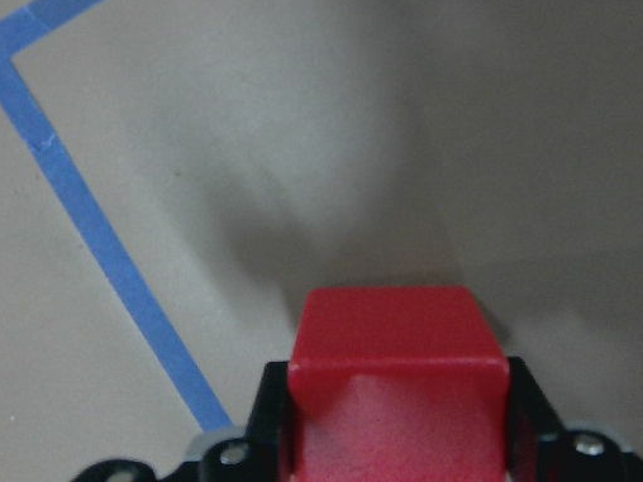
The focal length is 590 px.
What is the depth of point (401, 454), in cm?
13.5
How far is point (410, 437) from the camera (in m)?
0.135
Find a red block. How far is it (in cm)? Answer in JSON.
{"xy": [400, 368], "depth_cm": 13.4}
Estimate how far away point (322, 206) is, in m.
0.177
